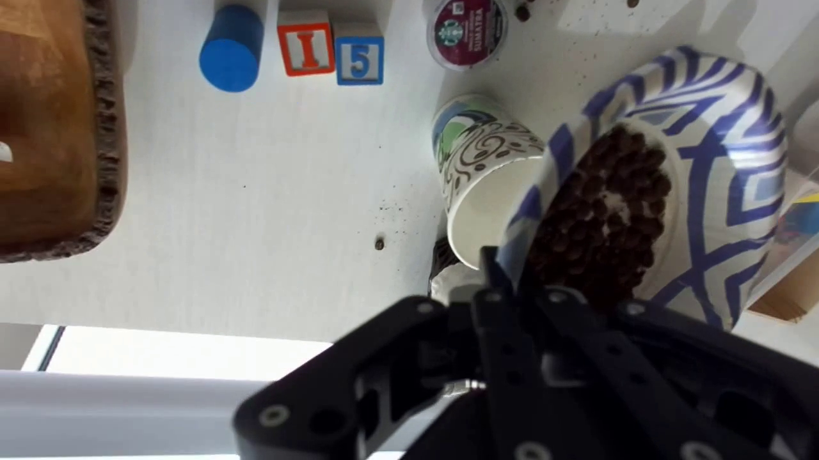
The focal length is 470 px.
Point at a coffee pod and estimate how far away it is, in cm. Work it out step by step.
Position in the image: (468, 32)
Opposite edges: (427, 35), (506, 35)
Size in the image = 506 − 427 = 79 px
Physical size ≈ 4.7 cm
Depth = focal length × physical size ÷ size in the image = 470 × 4.7 ÷ 79 = 28.0 cm
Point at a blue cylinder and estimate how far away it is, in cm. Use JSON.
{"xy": [231, 48], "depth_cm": 24.4}
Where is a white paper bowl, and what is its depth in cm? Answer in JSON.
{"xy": [722, 191], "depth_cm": 19.2}
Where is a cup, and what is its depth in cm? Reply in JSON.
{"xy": [492, 160], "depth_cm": 26.5}
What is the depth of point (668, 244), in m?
0.202
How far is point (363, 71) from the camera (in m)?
0.288
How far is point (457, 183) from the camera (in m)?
0.280
